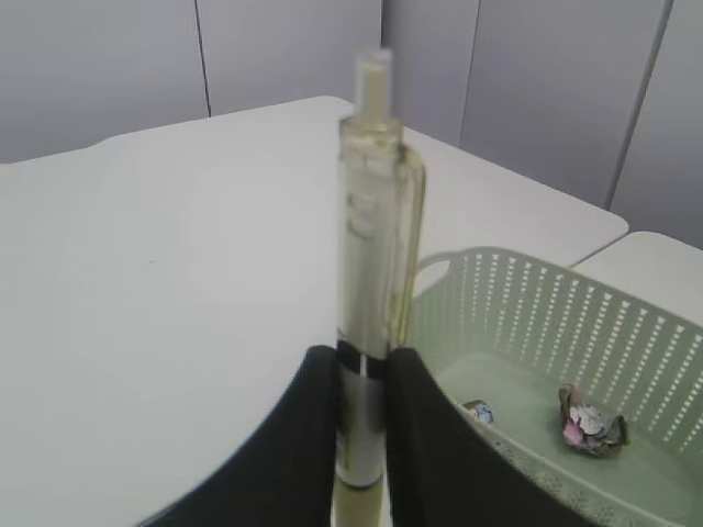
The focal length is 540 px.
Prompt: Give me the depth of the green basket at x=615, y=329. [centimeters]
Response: 36.2 cm

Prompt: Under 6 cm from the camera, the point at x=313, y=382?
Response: no

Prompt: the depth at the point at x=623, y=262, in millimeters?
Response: 553 mm

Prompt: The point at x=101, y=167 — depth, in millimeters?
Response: 708 mm

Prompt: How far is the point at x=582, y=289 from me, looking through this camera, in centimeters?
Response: 37.0 cm

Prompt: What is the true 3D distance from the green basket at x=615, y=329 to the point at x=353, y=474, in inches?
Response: 11.8 in

